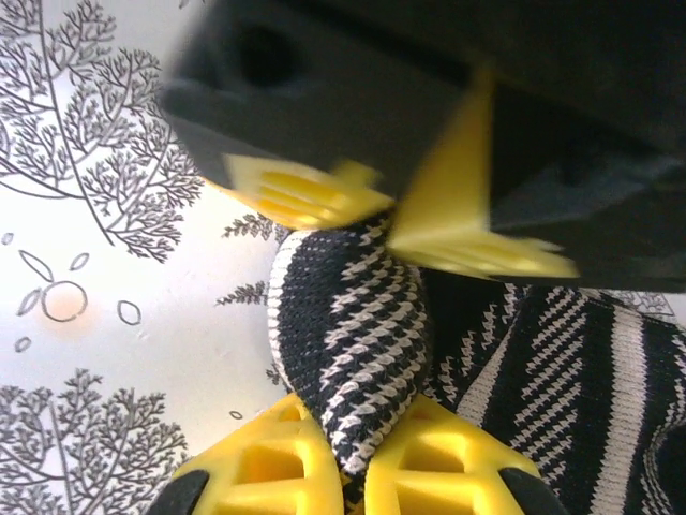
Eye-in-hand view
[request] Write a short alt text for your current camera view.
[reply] Yellow gripper fingers by a black-and-cream knitted fabric item on a white surface printed with plant drawings.
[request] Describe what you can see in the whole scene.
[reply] A black-and-cream knitted item, bunched up in the middle, lies on a white surface decorated with dark branching plant drawings. Yellow gripper fingers are close to it at the bottom, and a large, blurry dark object with yellow parts fills the top of the view.
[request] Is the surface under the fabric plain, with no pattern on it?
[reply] No, it is printed with dark line drawings of plants.
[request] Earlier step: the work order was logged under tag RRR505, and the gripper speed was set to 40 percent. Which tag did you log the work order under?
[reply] RRR505
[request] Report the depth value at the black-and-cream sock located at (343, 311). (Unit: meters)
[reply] 0.076
